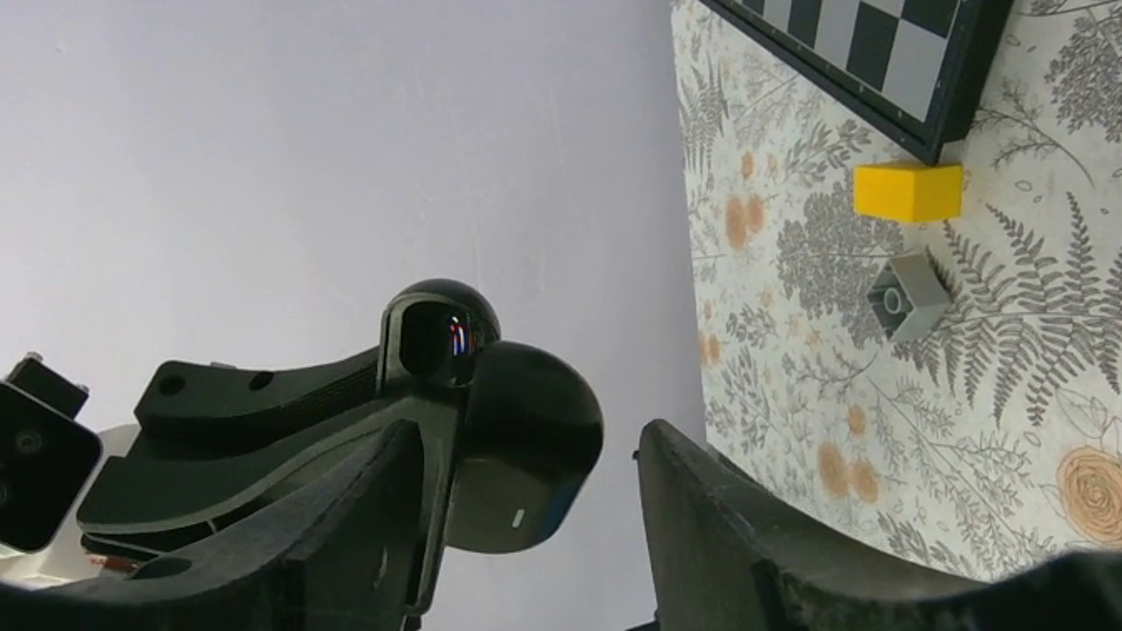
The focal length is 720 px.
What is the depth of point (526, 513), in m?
0.14
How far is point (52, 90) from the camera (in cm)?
67.6
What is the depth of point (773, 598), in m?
0.07
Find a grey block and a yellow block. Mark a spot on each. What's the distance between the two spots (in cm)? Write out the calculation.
Grey block: at (909, 297), depth: about 34.9 cm
Yellow block: at (904, 192), depth: about 33.8 cm
Difference across the image: about 4.9 cm
Depth difference = 34.9 - 33.8 = 1.1 cm
Straight-line distance = sqrt(difference across the image^2 + depth difference^2) = sqrt(4.9^2 + 1.1^2) = 5.0 cm
